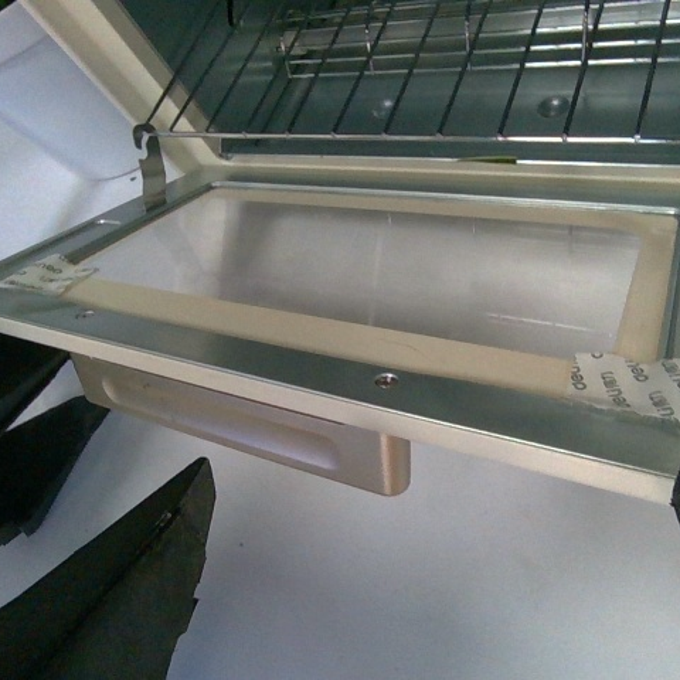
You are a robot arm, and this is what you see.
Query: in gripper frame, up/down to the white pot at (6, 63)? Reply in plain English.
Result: Nudge it 5.0 cm up.
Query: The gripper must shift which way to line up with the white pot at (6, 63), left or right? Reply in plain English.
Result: I'd say left.
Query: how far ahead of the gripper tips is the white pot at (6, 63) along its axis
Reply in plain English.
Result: The white pot at (6, 63): 28.9 cm.
